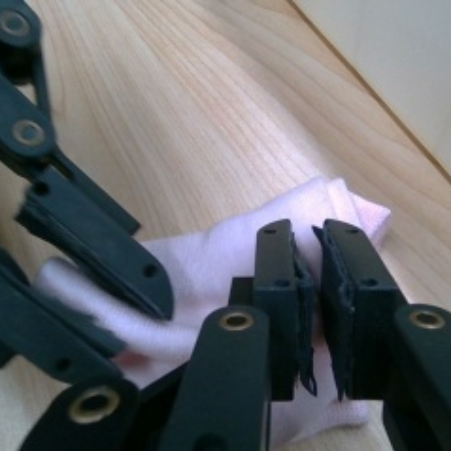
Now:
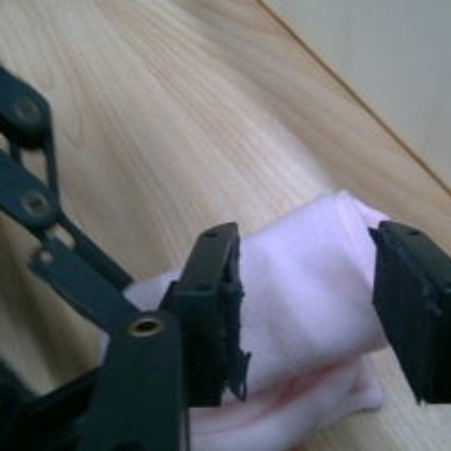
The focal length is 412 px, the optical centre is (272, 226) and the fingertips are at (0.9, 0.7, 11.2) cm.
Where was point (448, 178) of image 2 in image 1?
out of view
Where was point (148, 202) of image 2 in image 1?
[132, 182]
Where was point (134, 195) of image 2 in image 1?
[118, 173]
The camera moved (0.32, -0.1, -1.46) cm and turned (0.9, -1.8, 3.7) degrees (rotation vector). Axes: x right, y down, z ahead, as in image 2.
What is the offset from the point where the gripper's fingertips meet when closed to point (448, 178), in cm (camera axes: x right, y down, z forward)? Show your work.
Same point in image 1: out of view, so can't triangulate
Estimated depth ≈ 16.0 cm
Right of the camera = (x - centre x) * depth / focal length = (448 - 272) * 16.0 / 412 = 6.8 cm
Down from the camera = (y - centre y) * depth / focal length = (178 - 226) * 16.0 / 412 = -1.9 cm
Offset = (right, down, depth) - fingertips = (6.8, -1.9, 16.0) - (0.9, 0.7, 11.2) = (5.9, -2.6, 4.8) cm
Between the fingers? no
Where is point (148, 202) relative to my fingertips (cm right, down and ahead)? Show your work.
Same point in image 1: (132, 182)
Lens distortion: small
Without the rotation = (132, 182) rotated by (-0.9, 1.8, -3.7) degrees = (144, 198)
Parallax in x = 144 - 148 = -4 px, too small to triangulate
Estimated depth ≈ 16.9 cm
Right of the camera = (x - centre x) * depth / focal length = (148 - 272) * 16.9 / 412 = -5.1 cm
Down from the camera = (y - centre y) * depth / focal length = (202 - 226) * 16.9 / 412 = -1.0 cm
Offset = (right, down, depth) - fingertips = (-5.1, -1.0, 16.9) - (0.9, 0.7, 11.2) = (-6.0, -1.7, 5.7) cm
Between the fingers? no
